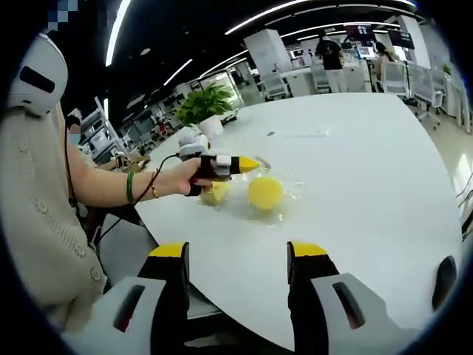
Suppose a drawer is sized exactly for the plant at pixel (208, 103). Could the round yellow block at pixel (264, 190) go in it?
Answer:
Yes
Would recording the width of the round yellow block at pixel (264, 190) in place of the width of the plant underestimate or overestimate the true width of the plant?
Answer:
Underestimate
If the picture loses rows of pixels from its top, does the plant outlast the round yellow block at pixel (264, 190)?
Answer:
No
Suppose a sound pulse were emitted from the camera. Which would it hit later, the plant or the round yellow block at pixel (264, 190)?
Answer:
The plant
